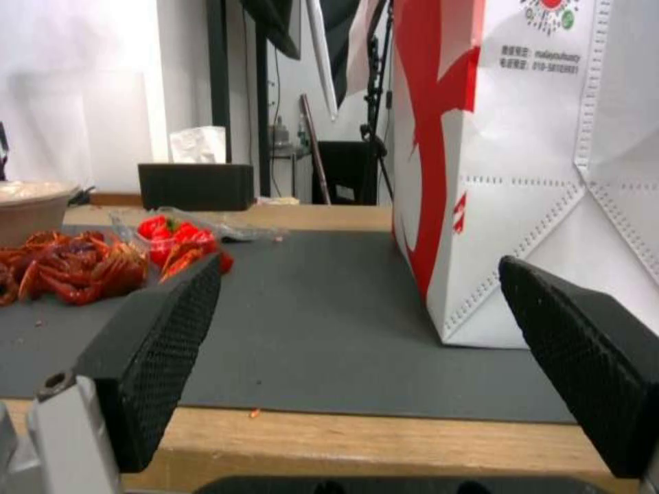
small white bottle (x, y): no small white bottle in this image
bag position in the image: (522, 172)
